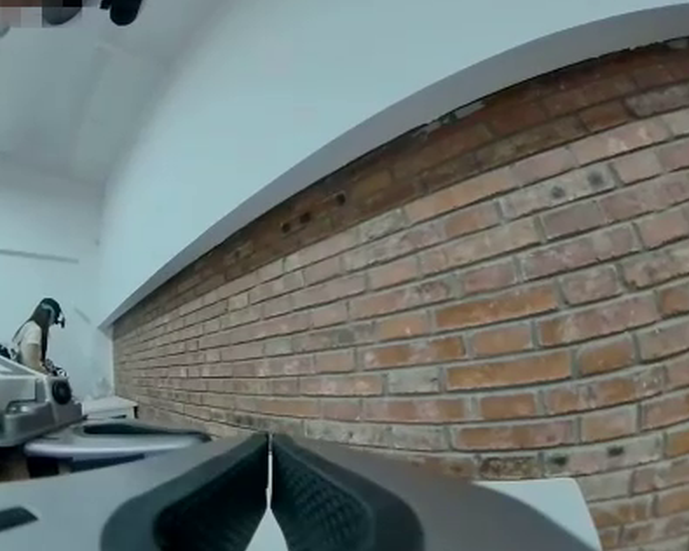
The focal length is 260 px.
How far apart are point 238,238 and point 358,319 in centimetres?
57.9

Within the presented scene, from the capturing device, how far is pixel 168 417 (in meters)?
1.057

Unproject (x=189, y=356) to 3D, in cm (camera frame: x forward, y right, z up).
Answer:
(101.7, -69.4, -36.7)

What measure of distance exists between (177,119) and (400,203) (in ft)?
4.396

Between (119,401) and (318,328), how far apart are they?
6.292 feet

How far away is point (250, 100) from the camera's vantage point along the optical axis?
0.794 m

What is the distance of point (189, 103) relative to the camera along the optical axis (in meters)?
1.102

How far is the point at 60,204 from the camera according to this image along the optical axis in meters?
1.743

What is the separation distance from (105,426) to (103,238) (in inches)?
113.09

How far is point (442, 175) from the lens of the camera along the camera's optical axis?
23.49 inches

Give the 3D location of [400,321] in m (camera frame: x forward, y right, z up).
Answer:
(0.590, 0.125, -0.100)

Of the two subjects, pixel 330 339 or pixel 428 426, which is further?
pixel 330 339

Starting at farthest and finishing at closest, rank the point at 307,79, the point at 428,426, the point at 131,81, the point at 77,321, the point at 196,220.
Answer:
the point at 77,321
the point at 131,81
the point at 196,220
the point at 307,79
the point at 428,426

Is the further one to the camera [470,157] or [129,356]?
[129,356]

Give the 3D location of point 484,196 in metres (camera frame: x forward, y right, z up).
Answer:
(0.546, 0.293, 0.165)

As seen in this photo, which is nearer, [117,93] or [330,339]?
[330,339]

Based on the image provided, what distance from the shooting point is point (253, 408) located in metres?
0.761

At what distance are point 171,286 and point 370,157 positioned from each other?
3.809 ft

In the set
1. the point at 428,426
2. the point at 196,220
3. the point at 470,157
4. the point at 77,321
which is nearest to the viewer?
the point at 428,426

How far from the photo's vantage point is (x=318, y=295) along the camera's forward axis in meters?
0.714

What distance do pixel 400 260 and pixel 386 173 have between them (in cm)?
22.6

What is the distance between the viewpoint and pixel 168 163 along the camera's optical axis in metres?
1.124

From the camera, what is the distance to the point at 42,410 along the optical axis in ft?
0.259
